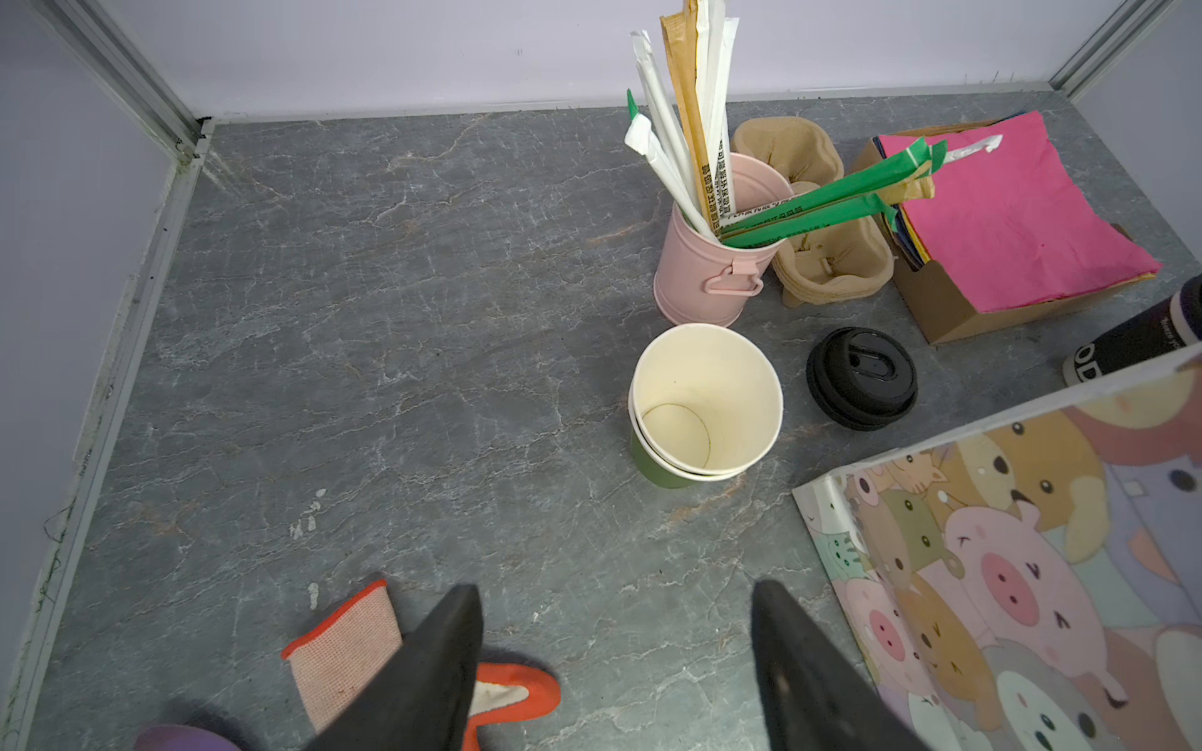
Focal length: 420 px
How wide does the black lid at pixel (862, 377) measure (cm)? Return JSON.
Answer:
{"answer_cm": 8.9}
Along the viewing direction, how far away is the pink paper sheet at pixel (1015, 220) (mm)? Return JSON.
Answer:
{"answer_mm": 424}
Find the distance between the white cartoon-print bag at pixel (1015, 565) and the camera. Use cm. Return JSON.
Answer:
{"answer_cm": 18.8}
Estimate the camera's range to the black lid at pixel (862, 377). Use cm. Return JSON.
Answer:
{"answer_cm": 36.0}
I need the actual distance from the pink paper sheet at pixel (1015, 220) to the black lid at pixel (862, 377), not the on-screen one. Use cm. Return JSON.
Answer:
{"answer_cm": 25.2}
